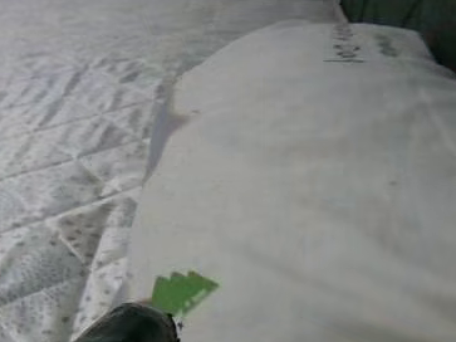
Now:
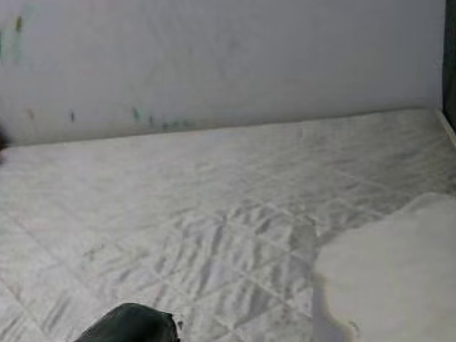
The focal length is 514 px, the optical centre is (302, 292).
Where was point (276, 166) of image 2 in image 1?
[154, 28]
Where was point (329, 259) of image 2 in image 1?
[185, 76]
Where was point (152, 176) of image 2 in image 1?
[5, 22]
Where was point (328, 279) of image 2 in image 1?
[179, 89]
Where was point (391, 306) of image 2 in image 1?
[234, 85]
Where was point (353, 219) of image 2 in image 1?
hidden
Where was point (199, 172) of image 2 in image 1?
[63, 25]
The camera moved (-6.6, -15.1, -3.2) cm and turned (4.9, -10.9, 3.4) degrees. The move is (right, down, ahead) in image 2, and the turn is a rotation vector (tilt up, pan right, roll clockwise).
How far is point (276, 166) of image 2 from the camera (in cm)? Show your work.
In image 1: (154, 28)
Lens distortion: small
With the camera's turn undone = (154, 28) rotated by (-4.9, 10.9, -3.4) degrees = (246, 95)
Shift in y = 95 - 166 = -71 px
Pixels from centre = 95 - 292 = -197 px
Depth = (focal length × move down - pixels from centre × move ahead) / shift = (514 × (-15.1) - (-197) × (-3.2)) / (-71) = (-7761.4 - 630.4) / (-71) = -8391.8 / (-71) = 118.2 cm
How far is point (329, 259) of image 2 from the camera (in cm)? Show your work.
In image 1: (185, 76)
Lens distortion: small
With the camera's turn undone = (185, 76) rotated by (-4.9, 10.9, -3.4) degrees = (276, 135)
Shift in y = 135 - 259 = -124 px
Pixels from centre = 135 - 292 = -157 px
Depth = (focal length × move down - pixels from centre × move ahead) / shift = (514 × (-15.1) - (-157) × (-3.2)) / (-124) = (-7761.4 - 502.4) / (-124) = -8263.8 / (-124) = 66.6 cm
